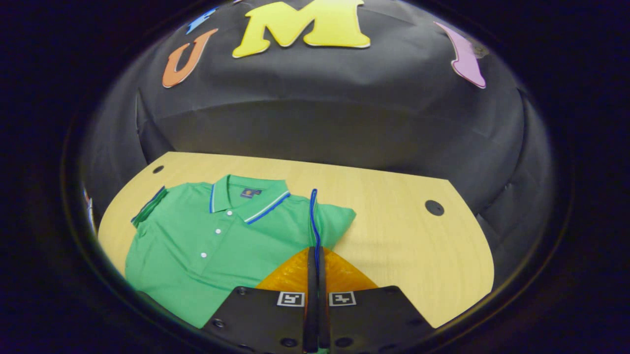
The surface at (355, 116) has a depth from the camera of 320 mm.
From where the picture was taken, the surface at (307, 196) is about 313 mm away.
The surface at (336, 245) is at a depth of 215 mm.
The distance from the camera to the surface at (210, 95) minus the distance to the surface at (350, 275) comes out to 228 mm.
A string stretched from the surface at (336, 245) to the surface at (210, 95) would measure 526 mm.
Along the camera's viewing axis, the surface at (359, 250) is 208 mm out.
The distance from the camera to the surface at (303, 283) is 80 mm.
